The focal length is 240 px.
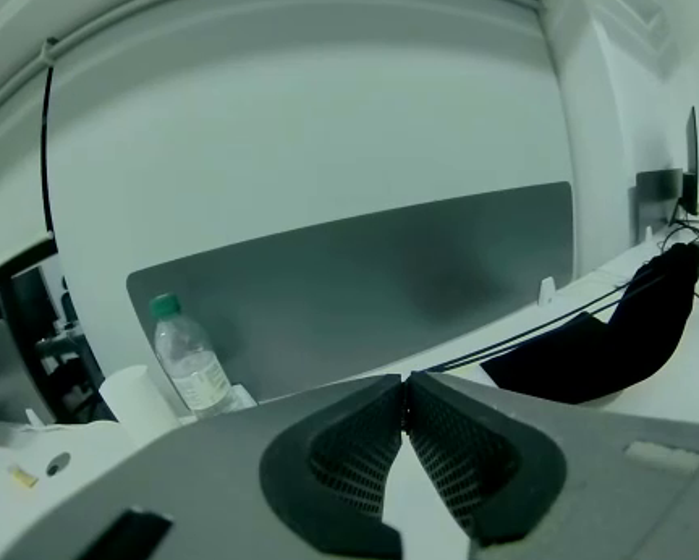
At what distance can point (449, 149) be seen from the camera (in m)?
0.561

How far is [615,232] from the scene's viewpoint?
0.531 m

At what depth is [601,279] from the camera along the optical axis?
40.7 centimetres

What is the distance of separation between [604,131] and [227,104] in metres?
1.146

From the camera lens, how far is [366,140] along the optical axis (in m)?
0.536

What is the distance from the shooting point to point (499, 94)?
0.524m

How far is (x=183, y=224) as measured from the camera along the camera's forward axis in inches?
21.51

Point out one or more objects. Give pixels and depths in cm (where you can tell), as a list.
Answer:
- bag (609,335): 24.9 cm
- cord (531,332)

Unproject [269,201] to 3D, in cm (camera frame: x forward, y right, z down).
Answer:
(55.4, -19.0, -17.7)

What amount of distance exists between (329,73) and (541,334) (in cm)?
72.6

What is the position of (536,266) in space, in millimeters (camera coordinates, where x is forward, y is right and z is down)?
(391, 363, -19)

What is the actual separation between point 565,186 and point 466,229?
272 mm

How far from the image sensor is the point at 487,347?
0.359 metres

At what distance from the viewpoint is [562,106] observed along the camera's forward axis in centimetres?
54.5

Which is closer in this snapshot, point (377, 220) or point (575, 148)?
point (377, 220)

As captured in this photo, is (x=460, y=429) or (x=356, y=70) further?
(x=356, y=70)

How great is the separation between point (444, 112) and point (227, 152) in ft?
1.834

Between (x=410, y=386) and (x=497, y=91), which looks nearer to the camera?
(x=410, y=386)
